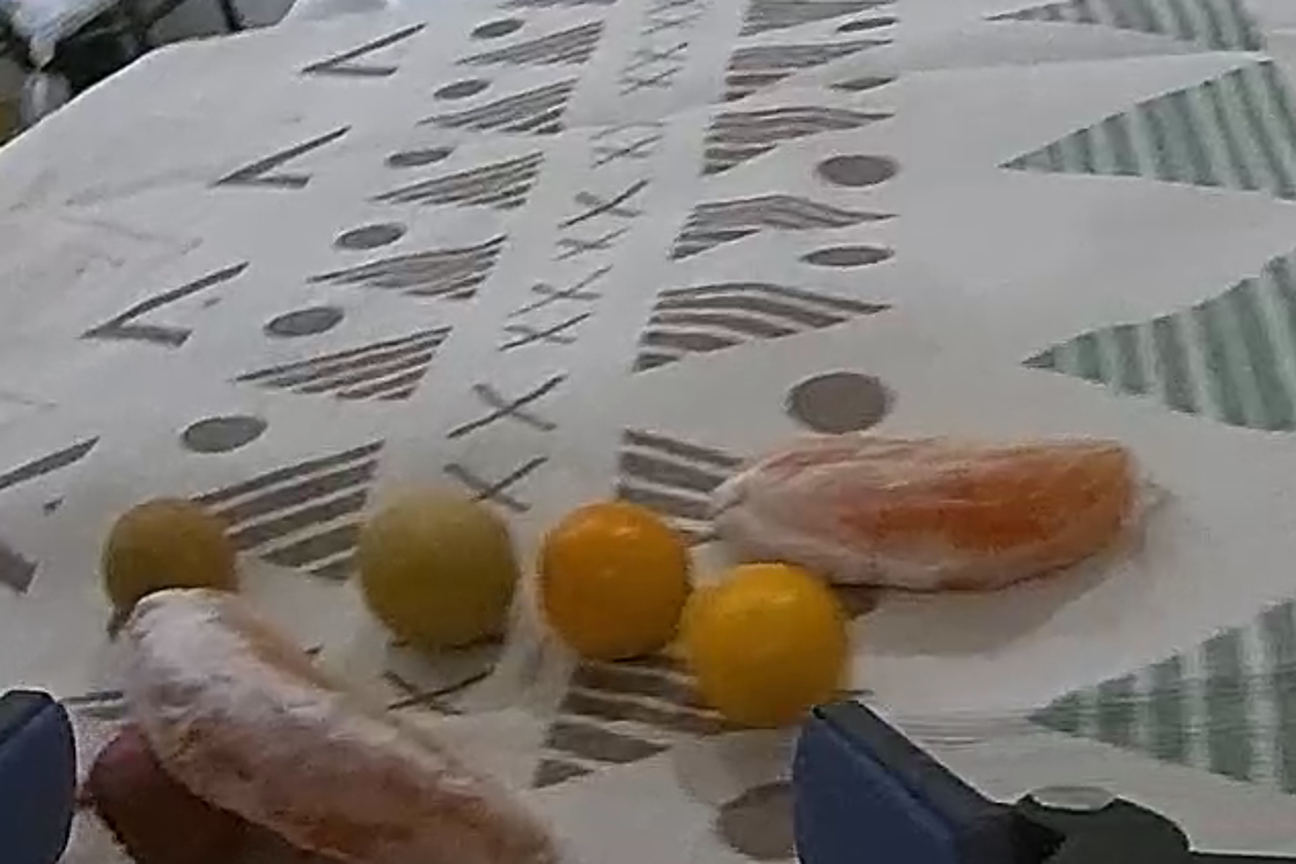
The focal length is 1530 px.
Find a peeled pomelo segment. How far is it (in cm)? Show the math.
Location: (900, 513)
Endpoints: (926, 589), (927, 440)
Size in the image = √((927 − 926)² + (589 − 440)²) = 149 px
Physical size ≈ 2.3 cm
Depth = focal length × physical size ÷ size in the image = 1530 × 2.3 ÷ 149 = 23.6 cm
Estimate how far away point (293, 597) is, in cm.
27.8
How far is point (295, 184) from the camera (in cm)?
44.3
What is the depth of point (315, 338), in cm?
34.9
